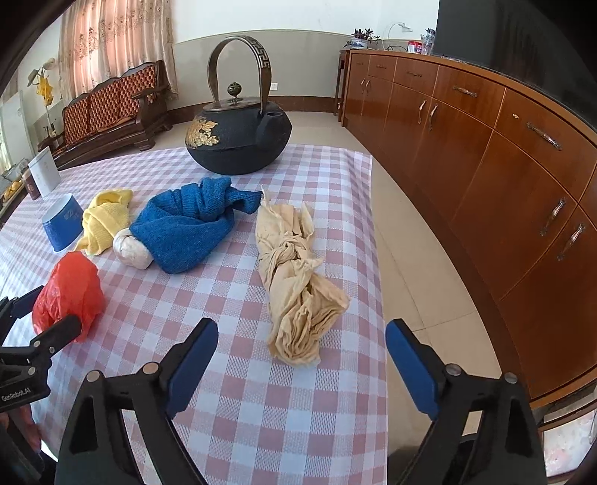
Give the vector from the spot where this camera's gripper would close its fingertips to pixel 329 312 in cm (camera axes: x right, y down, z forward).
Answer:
(1.5, -0.4, 0.1)

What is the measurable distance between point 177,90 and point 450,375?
281.3 centimetres

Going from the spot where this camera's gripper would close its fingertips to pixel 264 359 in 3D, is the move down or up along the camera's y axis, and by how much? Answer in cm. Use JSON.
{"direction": "down", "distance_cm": 3.1}

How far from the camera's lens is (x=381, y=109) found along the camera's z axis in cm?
115.0

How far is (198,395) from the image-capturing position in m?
0.12

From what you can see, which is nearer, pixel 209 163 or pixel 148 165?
pixel 209 163

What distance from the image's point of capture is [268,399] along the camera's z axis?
12.0 centimetres

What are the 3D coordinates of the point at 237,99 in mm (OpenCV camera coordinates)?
(-86, -211, 245)

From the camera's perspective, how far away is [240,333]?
0.15m

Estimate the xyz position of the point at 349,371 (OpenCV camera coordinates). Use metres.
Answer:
(0.031, 0.074, 0.134)

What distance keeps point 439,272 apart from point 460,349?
319 mm

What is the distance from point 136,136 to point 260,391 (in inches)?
85.96

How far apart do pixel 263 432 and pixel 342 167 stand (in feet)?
1.05

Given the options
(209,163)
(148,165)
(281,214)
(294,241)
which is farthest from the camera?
(148,165)

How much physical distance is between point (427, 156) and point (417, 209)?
0.27 meters

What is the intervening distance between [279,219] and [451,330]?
0.73 meters

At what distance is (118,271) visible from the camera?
17.8cm

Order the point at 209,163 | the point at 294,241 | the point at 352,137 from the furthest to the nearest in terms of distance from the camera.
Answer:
the point at 352,137 > the point at 209,163 > the point at 294,241

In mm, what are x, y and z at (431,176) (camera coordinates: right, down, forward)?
(586, -363, 862)

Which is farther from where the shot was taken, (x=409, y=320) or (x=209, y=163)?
(x=409, y=320)

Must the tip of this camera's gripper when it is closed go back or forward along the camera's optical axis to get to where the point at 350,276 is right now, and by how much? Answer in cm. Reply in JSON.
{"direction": "forward", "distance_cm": 5.6}

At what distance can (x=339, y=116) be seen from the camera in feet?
6.25

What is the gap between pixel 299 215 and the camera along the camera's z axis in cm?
19.8

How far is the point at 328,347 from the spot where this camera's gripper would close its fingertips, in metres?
0.03

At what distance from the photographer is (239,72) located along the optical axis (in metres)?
1.71

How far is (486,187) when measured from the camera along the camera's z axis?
565 millimetres

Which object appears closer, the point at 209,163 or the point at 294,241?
the point at 294,241
